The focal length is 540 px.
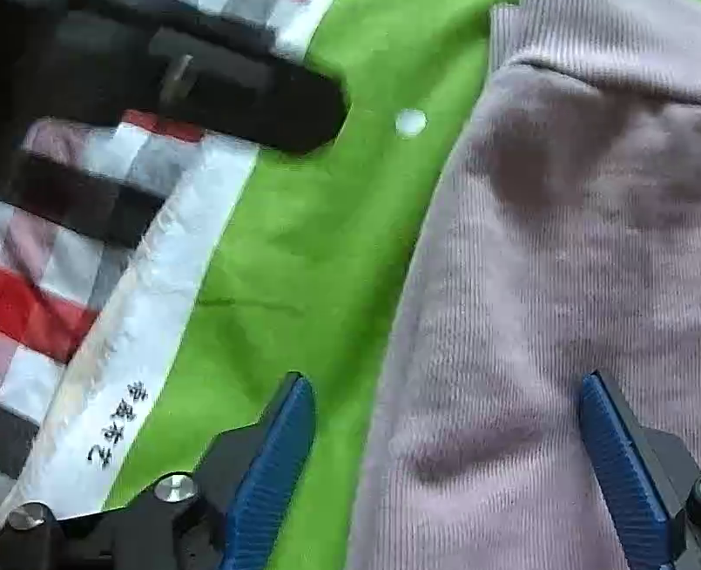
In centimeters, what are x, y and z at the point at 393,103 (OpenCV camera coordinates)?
(1.2, -5.3, 15.2)

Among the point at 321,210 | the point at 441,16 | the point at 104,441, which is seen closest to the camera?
the point at 104,441

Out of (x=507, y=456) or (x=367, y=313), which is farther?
(x=367, y=313)

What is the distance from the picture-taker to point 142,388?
0.392ft

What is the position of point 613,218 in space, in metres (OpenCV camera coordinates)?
(0.058, -0.015, 0.110)

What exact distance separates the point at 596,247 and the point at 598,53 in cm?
5.5

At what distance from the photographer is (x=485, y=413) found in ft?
0.317

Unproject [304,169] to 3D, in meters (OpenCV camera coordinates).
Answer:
(-0.013, -0.031, 0.145)

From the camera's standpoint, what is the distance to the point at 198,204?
14.5 cm

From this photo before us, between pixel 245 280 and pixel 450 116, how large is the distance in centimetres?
7.2

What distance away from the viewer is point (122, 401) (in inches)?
4.61

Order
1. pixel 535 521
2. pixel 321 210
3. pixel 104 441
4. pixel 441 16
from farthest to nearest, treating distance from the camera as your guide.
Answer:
pixel 441 16 → pixel 321 210 → pixel 104 441 → pixel 535 521

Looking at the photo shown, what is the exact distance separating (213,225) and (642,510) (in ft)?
0.391

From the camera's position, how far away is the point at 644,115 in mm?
114

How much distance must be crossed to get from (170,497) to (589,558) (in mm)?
74

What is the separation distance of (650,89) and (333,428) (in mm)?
113

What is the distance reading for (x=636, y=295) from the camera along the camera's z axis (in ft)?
0.339

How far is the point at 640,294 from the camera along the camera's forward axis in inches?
4.06

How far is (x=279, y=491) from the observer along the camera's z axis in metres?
0.091

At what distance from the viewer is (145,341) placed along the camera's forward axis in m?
0.126

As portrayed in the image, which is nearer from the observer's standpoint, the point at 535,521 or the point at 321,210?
the point at 535,521

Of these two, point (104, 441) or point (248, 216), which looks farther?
point (248, 216)

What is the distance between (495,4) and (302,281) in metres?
0.117
